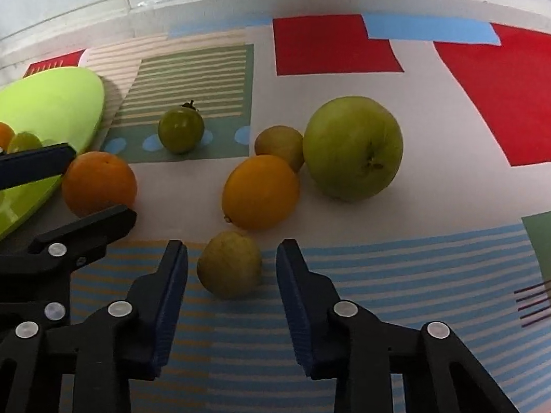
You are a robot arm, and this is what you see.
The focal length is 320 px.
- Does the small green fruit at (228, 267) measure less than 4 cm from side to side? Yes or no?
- yes
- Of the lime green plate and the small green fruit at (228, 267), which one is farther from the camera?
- the lime green plate
